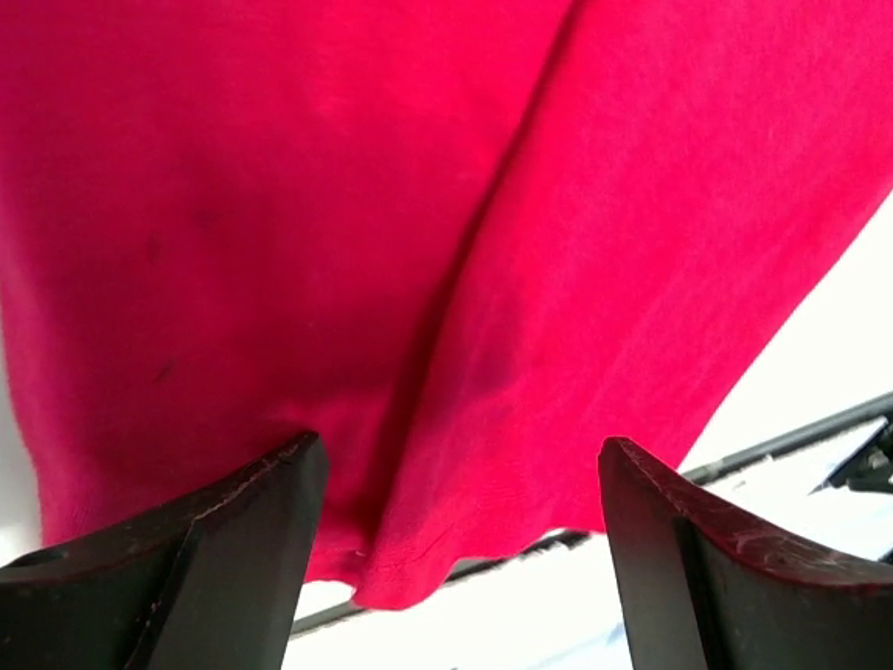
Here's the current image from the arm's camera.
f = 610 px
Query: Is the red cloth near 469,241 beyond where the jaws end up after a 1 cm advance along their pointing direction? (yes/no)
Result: Yes.
